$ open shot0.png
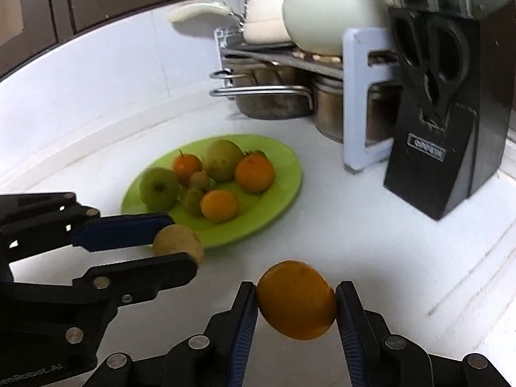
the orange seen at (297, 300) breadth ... 3.6 centimetres
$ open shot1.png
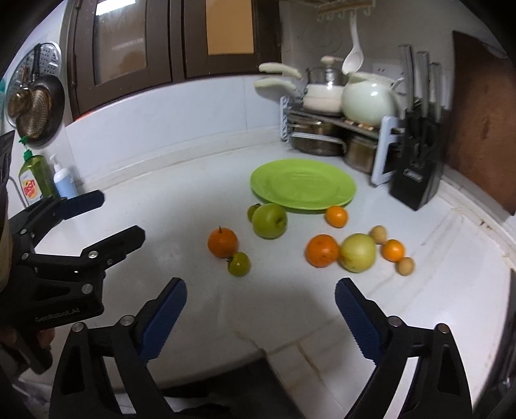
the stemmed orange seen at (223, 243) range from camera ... 25.2 centimetres
